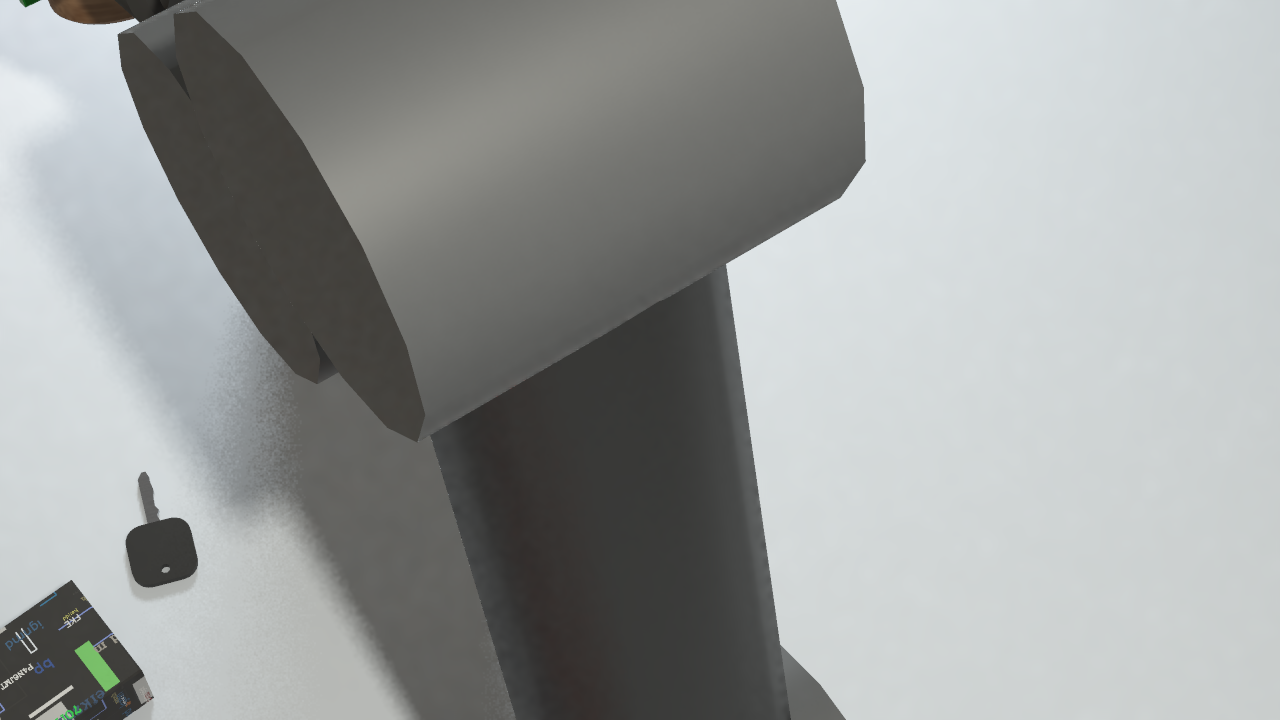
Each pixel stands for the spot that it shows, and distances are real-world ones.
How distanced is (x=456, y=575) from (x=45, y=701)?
0.574 ft

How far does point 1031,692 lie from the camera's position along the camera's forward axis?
1.002 metres

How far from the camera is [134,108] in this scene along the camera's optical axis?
3.677 ft

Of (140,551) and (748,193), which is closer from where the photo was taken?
(748,193)

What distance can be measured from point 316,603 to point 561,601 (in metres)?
0.397

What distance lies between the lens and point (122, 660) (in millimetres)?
962

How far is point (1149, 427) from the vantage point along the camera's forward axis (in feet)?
3.476

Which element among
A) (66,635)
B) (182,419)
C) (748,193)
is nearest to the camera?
(748,193)

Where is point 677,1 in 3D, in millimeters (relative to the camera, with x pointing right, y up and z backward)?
(8, 75, -510)

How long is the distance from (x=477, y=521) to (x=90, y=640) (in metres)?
0.391

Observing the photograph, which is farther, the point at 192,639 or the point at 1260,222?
the point at 1260,222

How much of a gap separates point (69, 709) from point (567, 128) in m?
0.530

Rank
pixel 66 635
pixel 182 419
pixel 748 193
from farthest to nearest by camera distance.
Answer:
pixel 182 419, pixel 66 635, pixel 748 193

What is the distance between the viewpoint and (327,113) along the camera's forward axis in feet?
1.603

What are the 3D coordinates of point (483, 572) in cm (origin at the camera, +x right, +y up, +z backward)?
(-4.2, -5.7, -64.8)

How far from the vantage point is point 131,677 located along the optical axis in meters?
0.959

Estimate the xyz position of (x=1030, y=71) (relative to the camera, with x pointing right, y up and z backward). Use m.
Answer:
(0.184, 0.136, -1.144)

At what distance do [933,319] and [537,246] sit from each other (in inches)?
23.44

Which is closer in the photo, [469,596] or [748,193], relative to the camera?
[748,193]

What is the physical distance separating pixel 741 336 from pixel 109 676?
310 mm

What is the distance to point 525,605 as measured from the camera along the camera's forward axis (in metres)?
0.642

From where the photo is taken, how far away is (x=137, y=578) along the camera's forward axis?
1.010 meters

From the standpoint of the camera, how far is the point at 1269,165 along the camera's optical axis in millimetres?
1124
